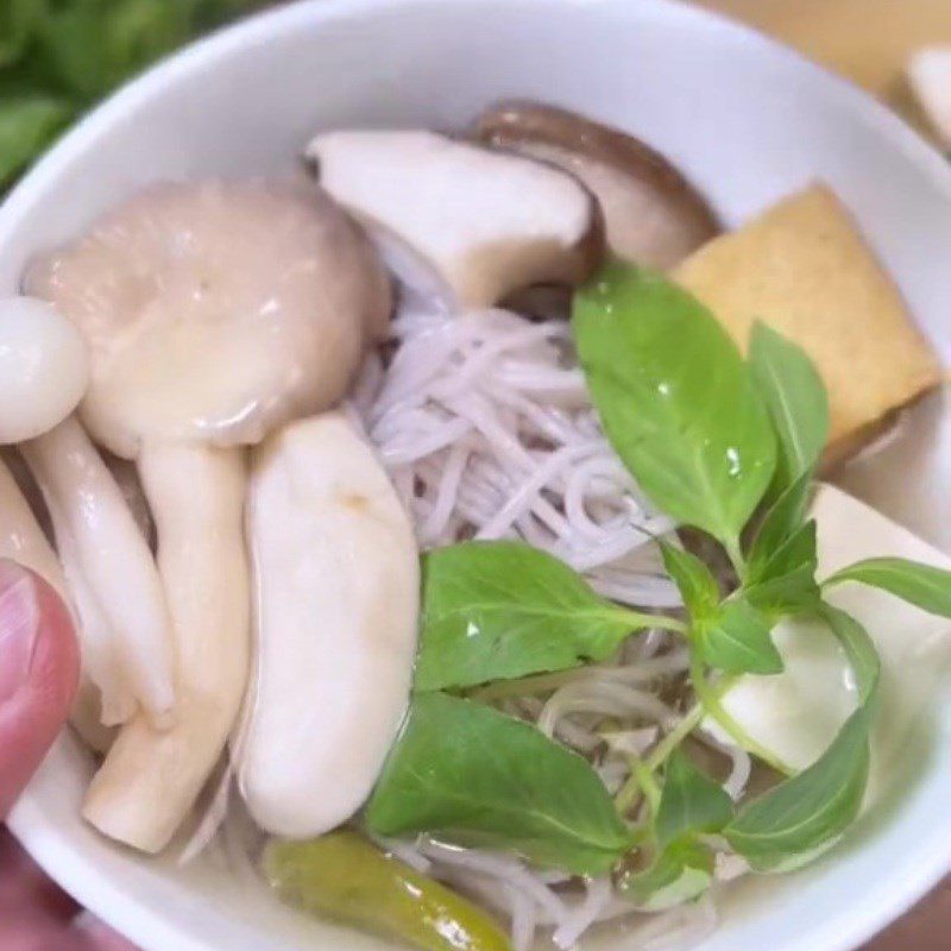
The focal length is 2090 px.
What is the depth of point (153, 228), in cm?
25.6
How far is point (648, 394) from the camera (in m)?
0.254
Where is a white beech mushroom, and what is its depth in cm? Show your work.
Position in the image: (186, 415)
Edge pixels: (152, 848), (233, 187)
Size in pixels = √((233 - 152)² + (848 - 187)²) = 666 px
True size ≈ 8.0 cm
Distance = focal length × true size / size in pixels = 2090 × 8.0 / 666 = 25.1 cm
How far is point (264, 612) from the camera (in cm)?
24.9
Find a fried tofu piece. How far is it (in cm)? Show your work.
Position in the image: (820, 308)
Edge pixels: (744, 227), (908, 401)
Size in pixels = √((908 - 744)² + (401 - 227)²) = 239 px
True size ≈ 3.0 cm
Distance = focal length × true size / size in pixels = 2090 × 3.0 / 239 = 26.2 cm
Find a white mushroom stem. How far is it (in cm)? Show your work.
Position in the image: (325, 627)
Edge pixels: (314, 833), (335, 413)
Size in pixels = √((335 - 314)² + (833 - 413)²) = 421 px
True size ≈ 4.9 cm
Distance = focal length × true size / size in pixels = 2090 × 4.9 / 421 = 24.3 cm
